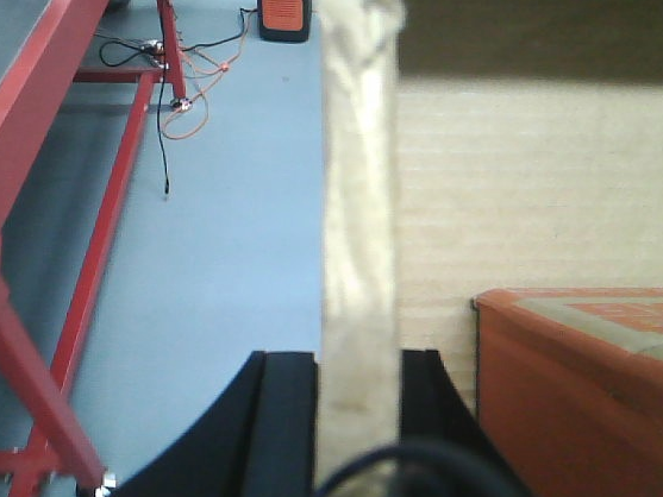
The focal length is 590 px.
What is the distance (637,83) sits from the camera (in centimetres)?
26.5

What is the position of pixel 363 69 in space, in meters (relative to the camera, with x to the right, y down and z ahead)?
(0.005, -0.026, 0.086)

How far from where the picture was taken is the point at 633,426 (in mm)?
181

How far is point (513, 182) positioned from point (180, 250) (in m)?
0.909

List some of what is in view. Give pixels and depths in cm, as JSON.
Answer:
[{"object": "orange-red box", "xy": [610, 402], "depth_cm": 19.2}]

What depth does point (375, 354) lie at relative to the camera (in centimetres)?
8.6

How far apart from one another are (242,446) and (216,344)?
1.030m

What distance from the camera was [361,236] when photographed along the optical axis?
87mm

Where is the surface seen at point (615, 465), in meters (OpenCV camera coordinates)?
(0.092, 0.070, 0.194)

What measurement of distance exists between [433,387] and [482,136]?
0.183 m

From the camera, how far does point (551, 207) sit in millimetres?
264

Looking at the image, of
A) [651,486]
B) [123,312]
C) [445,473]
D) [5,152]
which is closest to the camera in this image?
[445,473]

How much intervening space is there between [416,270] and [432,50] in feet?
0.322

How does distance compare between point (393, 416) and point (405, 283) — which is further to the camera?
point (405, 283)

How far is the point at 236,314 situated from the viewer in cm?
108.8

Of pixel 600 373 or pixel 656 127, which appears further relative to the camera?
pixel 656 127

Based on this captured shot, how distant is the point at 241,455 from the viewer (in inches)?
3.26

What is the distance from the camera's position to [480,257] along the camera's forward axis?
0.861ft
